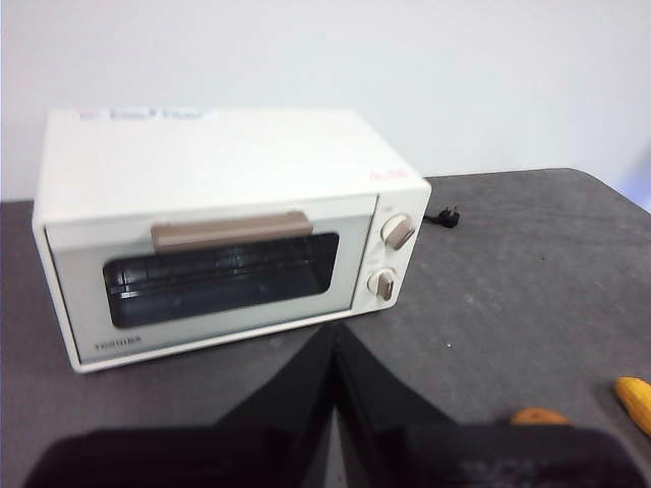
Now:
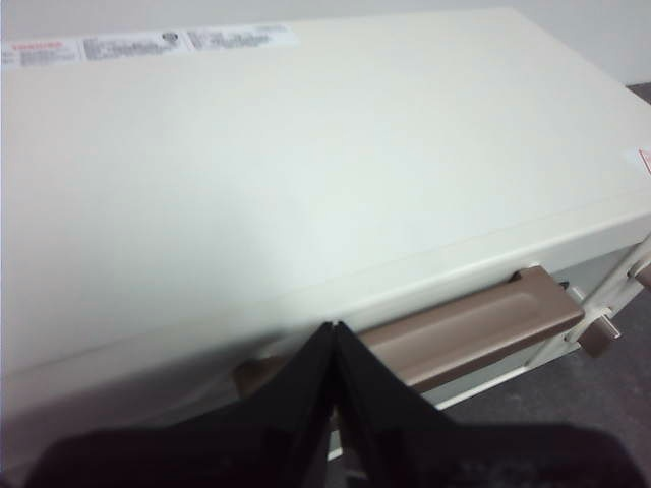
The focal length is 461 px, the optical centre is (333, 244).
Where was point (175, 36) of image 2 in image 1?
[155, 112]
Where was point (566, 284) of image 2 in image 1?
[337, 235]
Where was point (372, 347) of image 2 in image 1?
[210, 224]
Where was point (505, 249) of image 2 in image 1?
[279, 197]
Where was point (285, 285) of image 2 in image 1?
[177, 198]
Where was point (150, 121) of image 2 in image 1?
[135, 144]
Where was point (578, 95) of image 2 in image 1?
[359, 149]
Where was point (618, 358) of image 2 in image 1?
[427, 322]
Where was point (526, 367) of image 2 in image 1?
[351, 310]
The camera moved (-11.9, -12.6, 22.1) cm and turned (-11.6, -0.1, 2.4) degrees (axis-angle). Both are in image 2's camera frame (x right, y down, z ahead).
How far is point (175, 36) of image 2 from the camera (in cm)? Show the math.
Same point in image 1: (155, 112)
Lens distortion: small
Without the rotation = (155, 112) rotated by (11.6, 0.1, -2.4) degrees = (133, 12)
Disparity in x = 133 − 175 = -42 px
Pixels from centre = 133 − 333 = -200 px
Depth = (focal length × move right − pixels from centre × move ahead) ÷ disparity = (461 × (-11.9) − (-200) × 22.1) ÷ (-42) = (-5485.9 − (-4420)) ÷ (-42) = -1065.9 ÷ (-42) = 25.4 cm
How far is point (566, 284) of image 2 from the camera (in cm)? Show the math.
Same point in image 1: (337, 235)
Lens distortion: small
Without the rotation = (337, 235) rotated by (11.6, 0.1, -2.4) degrees = (336, 140)
Disparity in x = 336 − 566 = -230 px
Pixels from centre = 336 − 333 = 3 px
Depth = (focal length × move right − pixels from centre × move ahead) ÷ disparity = (461 × (-11.9) − 3 × 22.1) ÷ (-230) = (-5485.9 − 66.3) ÷ (-230) = -5552.2 ÷ (-230) = 24.1 cm
